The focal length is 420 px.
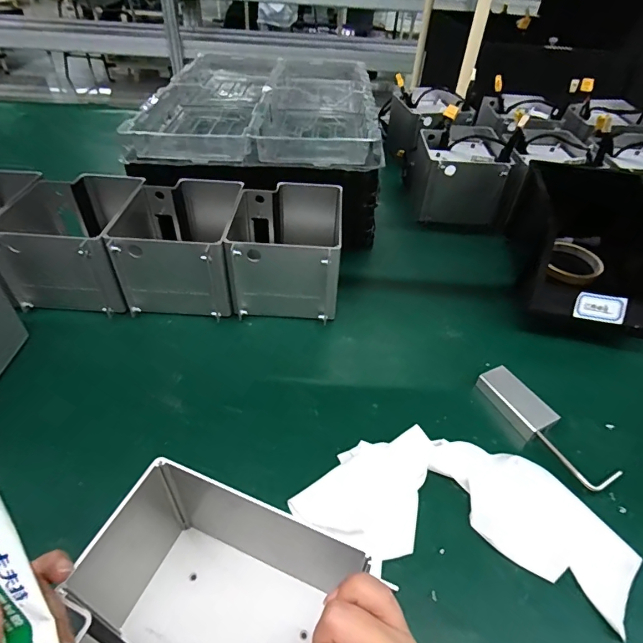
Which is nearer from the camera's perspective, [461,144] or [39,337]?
[39,337]

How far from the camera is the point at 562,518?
35.6 centimetres

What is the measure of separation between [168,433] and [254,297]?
18.4 centimetres

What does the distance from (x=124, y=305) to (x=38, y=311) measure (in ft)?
0.358

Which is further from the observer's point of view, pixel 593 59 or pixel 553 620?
pixel 593 59

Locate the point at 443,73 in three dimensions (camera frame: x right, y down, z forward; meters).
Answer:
(0.399, -0.813, 1.383)

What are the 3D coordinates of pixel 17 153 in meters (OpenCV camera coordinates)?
(-0.892, -0.494, 1.239)

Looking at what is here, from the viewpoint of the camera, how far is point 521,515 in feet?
1.171

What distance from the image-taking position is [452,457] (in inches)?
15.15

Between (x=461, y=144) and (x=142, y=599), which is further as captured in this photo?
(x=461, y=144)

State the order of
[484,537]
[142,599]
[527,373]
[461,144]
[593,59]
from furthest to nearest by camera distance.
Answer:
1. [593,59]
2. [461,144]
3. [527,373]
4. [484,537]
5. [142,599]

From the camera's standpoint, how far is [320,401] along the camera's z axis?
440mm

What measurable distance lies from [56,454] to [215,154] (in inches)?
16.17

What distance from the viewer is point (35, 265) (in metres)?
0.486

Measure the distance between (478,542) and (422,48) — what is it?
4.876 ft

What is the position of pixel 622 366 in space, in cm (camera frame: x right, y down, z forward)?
(34.6, 5.2, 48.6)

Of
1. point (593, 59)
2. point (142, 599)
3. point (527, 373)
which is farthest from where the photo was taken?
point (593, 59)

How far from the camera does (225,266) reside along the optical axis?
1.580 feet

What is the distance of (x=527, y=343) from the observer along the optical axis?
511 mm

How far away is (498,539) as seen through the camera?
0.345 meters

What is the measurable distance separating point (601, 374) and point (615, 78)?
2.738ft

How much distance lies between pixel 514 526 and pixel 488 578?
4.8 centimetres

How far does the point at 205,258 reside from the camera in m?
0.455
